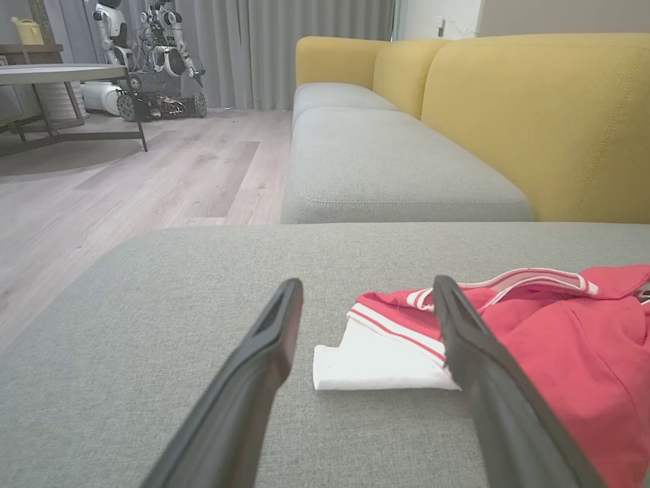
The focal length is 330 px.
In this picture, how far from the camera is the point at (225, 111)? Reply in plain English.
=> Around 342.1 centimetres.
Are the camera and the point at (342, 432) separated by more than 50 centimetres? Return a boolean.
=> False
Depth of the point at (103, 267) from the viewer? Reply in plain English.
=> About 41.8 centimetres from the camera.
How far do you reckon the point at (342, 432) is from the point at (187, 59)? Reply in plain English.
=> Straight line: 350.3 centimetres.
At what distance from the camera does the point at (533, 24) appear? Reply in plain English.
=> Maybe 120.9 centimetres.
